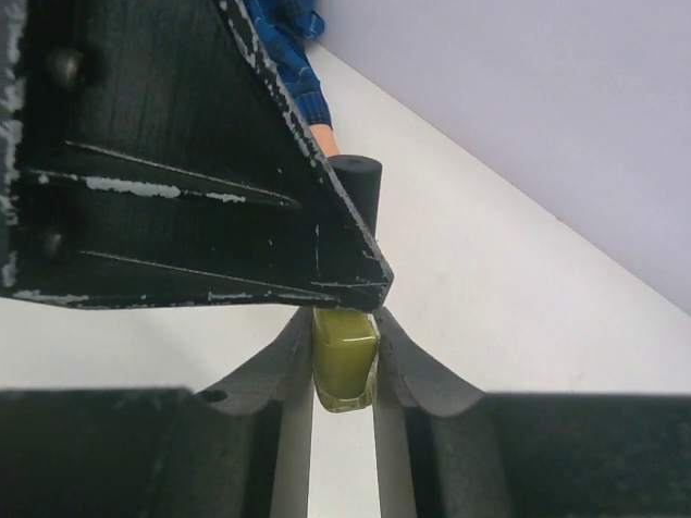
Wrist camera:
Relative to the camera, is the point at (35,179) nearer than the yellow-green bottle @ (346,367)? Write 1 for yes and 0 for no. 1
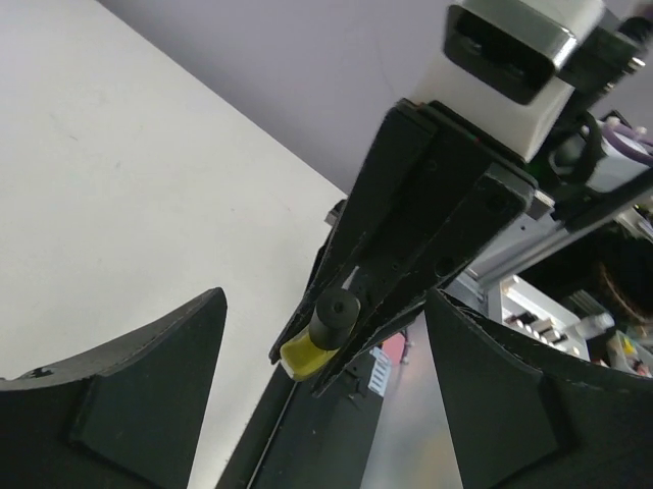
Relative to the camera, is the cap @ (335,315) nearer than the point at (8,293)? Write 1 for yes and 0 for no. 1
